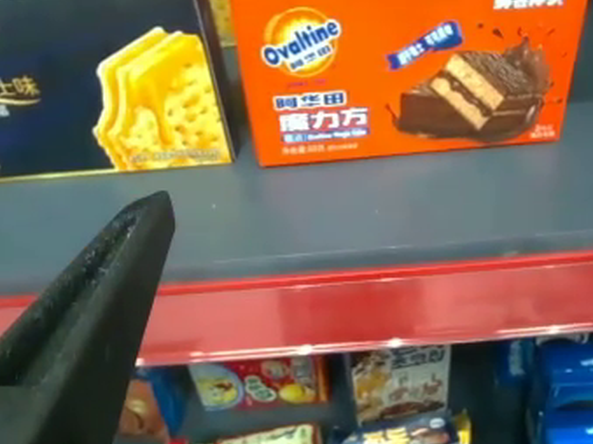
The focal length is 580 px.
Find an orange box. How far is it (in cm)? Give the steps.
Position in the image: (413, 53)
Opposite edges: (241, 66), (578, 39)
Size in the image = sqrt((578 - 241)^2 + (66 - 39)^2) = 338 px
True size: about 17.3 cm
Distance = focal length * true size / size in the image = 580 * 17.3 / 338 = 29.7 cm
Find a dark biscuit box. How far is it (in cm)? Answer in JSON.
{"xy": [53, 74], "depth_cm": 29.4}
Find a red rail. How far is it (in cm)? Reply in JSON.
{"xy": [368, 303], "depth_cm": 28.0}
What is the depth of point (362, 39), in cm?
28.7
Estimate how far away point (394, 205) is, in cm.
30.4
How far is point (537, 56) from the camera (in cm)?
30.0
